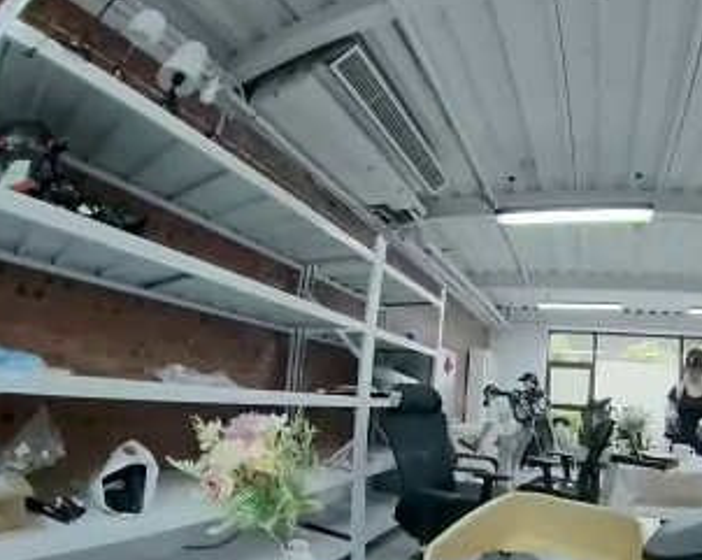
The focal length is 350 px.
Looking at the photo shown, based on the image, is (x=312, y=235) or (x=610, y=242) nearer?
(x=312, y=235)

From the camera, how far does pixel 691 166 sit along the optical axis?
1.995m

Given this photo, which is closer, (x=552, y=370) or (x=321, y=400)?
(x=321, y=400)

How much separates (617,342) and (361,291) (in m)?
4.553

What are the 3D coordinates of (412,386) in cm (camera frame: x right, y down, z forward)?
(33.3, 61.0, 198.9)

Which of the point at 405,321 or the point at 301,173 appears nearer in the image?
the point at 301,173

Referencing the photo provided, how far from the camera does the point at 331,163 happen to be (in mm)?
2824

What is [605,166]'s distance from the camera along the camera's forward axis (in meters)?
2.438

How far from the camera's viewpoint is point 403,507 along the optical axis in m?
1.570

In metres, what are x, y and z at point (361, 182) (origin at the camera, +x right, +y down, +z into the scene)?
(0.061, -0.773, 2.996)

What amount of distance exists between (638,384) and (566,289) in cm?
218.5

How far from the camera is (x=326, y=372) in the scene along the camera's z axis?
2844mm

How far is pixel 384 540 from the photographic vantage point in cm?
217.6

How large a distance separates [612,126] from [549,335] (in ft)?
14.144

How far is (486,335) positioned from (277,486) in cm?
631.6

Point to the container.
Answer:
(533, 526)

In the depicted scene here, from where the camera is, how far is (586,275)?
14.462 ft

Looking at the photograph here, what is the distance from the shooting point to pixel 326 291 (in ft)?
9.805
